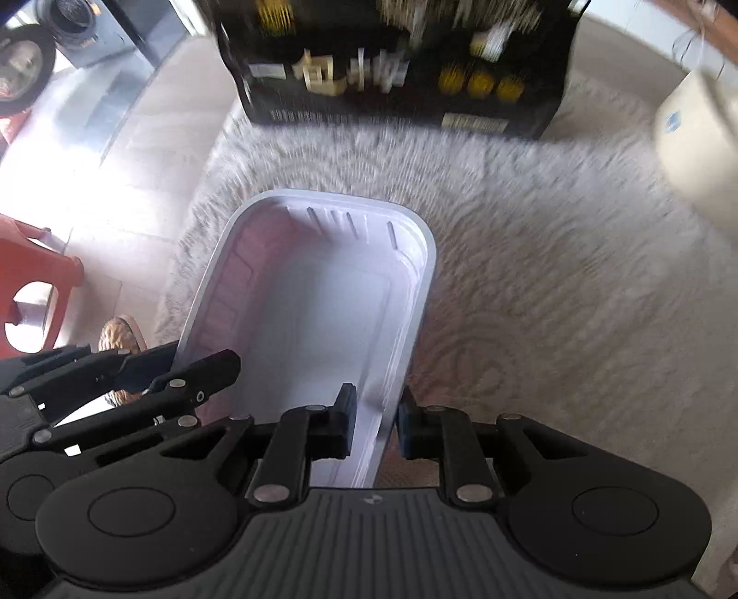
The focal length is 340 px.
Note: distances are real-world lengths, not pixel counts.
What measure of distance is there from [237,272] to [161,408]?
0.259 feet

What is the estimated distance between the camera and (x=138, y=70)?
2.839ft

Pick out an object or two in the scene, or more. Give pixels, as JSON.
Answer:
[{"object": "red stool", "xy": [32, 260]}]

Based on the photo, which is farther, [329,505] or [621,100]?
[621,100]

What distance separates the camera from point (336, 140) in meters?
0.247

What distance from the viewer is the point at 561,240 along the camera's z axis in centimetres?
22.3

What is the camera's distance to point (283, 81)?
199mm

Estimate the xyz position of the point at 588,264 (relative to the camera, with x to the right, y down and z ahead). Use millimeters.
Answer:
(160, -34, 219)

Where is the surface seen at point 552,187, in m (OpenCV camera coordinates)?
(0.140, -0.096, 0.230)

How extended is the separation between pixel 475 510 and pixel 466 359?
0.553 ft

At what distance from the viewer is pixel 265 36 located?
162 mm

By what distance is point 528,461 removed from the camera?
0.214ft

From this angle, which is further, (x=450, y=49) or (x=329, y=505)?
(x=450, y=49)

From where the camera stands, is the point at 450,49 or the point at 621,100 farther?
the point at 621,100

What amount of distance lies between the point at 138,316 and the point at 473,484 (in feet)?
2.798

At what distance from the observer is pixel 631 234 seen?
0.720 ft

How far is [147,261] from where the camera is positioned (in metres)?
0.702

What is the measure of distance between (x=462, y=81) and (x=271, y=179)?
158mm
